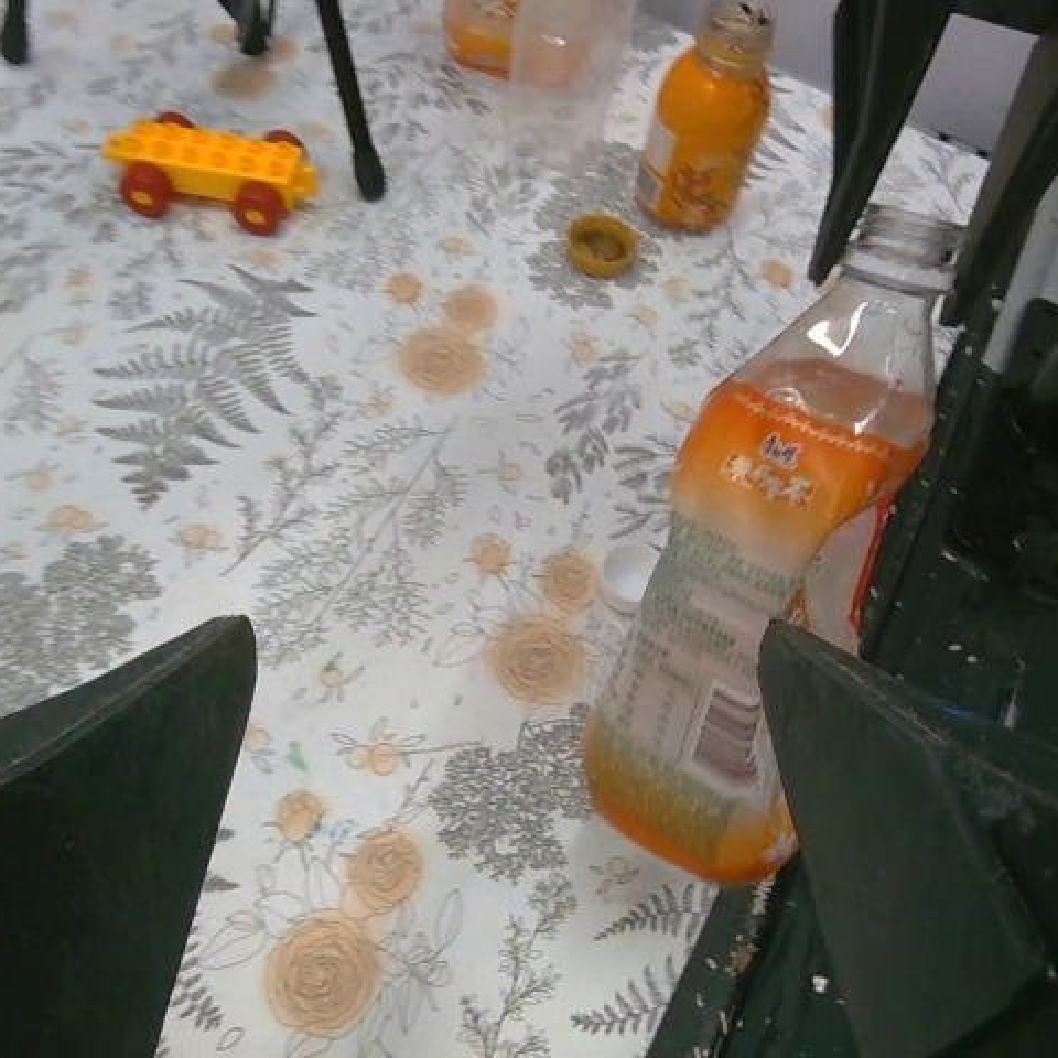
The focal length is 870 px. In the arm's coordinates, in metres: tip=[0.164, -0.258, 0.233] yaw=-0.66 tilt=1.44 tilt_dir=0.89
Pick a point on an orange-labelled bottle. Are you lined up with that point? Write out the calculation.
Orange-labelled bottle: at (814, 430)
Where the gripper would land if it went straight down: (452, 881)
Gap right in the picture ≈ 0.075 m
Gap up in the picture ≈ 0.067 m
Picture right, in the arm's axes = (cos(yaw), sin(yaw)) = (cos(-0.66), sin(-0.66)) = (0.790, -0.613)
Picture up, in the arm's axes = (-sin(yaw), cos(yaw)) = (0.613, 0.790)
Move = gap right × picture right + gap up × picture up = 0.075 × (0.790, -0.613) + 0.067 × (0.613, 0.790) = (0.100, 0.007) m
Goal = tip + move = (0.164, -0.258) + (0.100, 0.007) = (0.264, -0.251) m
Length of the move = √(0.100² + 0.007²) = 0.100 m
Lined up (within 0.02 m)? 0.100 ≥ 0.02, so no
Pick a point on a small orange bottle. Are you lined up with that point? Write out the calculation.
Small orange bottle: at (713, 104)
Where the gripper would land if it went straight down: (452, 881)
Gap right in the picture ≈ 0.119 m
Gap up in the picture ≈ 0.376 m
Picture right, in the arm's axes = (cos(yaw), sin(yaw)) = (cos(-0.66), sin(-0.66)) = (0.790, -0.613)
Picture up, in the arm's axes = (-sin(yaw), cos(yaw)) = (0.613, 0.790)
Move = gap right × picture right + gap up × picture up = 0.119 × (0.790, -0.613) + 0.376 × (0.613, 0.790) = (0.324, 0.224) m
Goal = tip + move = (0.164, -0.258) + (0.324, 0.224) = (0.488, -0.034) m
Length of the move = √(0.324² + 0.224²) = 0.394 m
Lined up (within 0.02 m)? 0.394 ≥ 0.02, so no
